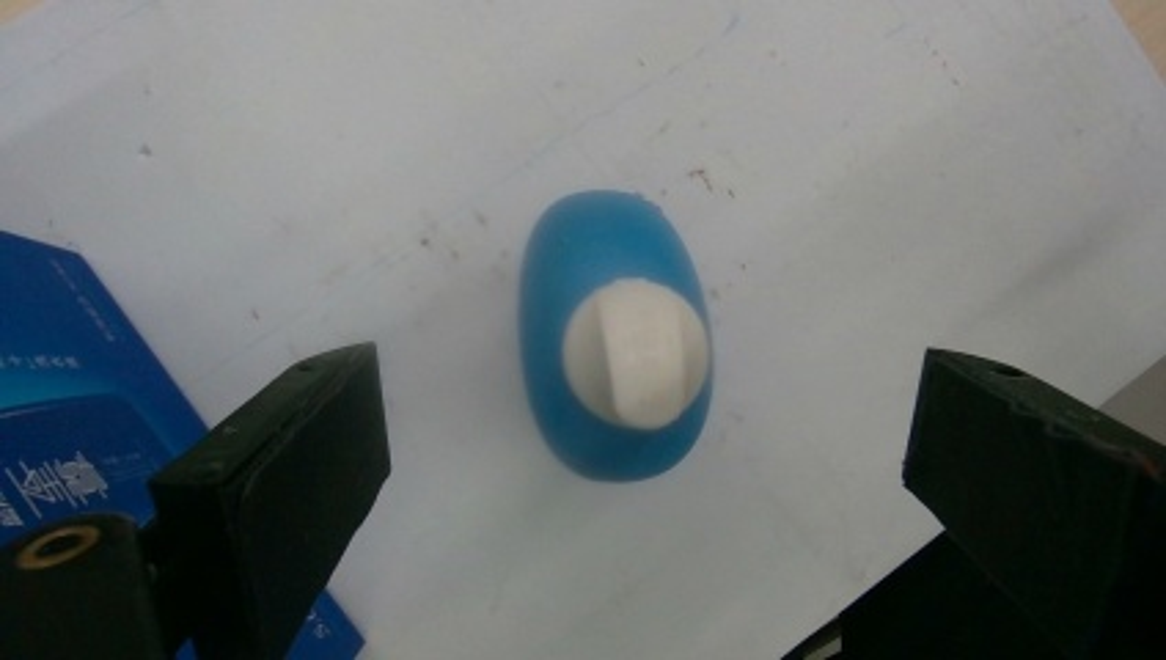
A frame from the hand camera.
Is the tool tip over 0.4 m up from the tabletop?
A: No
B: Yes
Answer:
A
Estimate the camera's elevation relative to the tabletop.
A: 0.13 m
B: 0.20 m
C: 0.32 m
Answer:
C
